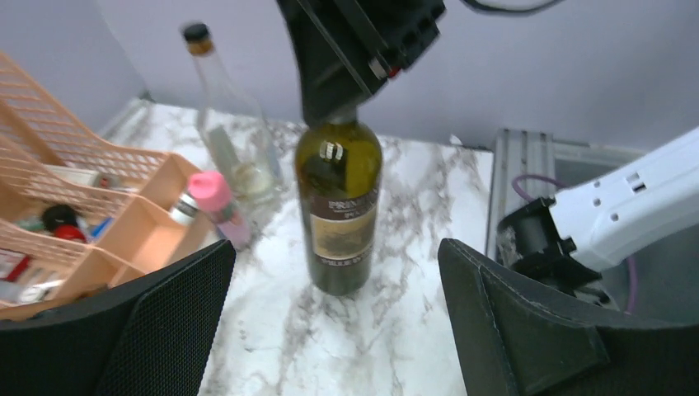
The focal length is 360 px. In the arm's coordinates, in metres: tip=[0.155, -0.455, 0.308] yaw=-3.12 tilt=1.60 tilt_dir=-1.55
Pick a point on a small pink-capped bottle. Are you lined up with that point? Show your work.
Small pink-capped bottle: at (209, 191)
Spot straight below the gripper: below the picture
Offset right in the picture ≈ -0.164 m
Offset up in the picture ≈ 0.194 m
Picture right, in the arm's axes = (cos(yaw), sin(yaw)) = (cos(-3.12), sin(-3.12)) = (-1.000, -0.022)
Picture up, in the arm's axes = (-sin(yaw), cos(yaw)) = (0.022, -1.000)
Move = offset right × picture right + offset up × picture up = -0.164 × (-1.000, -0.022) + 0.194 × (0.022, -1.000) = (0.168, -0.190) m
New position = tip + move = (0.155, -0.455) + (0.168, -0.190) = (0.323, -0.645) m
Distance to move = √(0.168² + (-0.190)²) = 0.254 m
Lined up (within 0.02 m)? 0.254 ≥ 0.02, so no
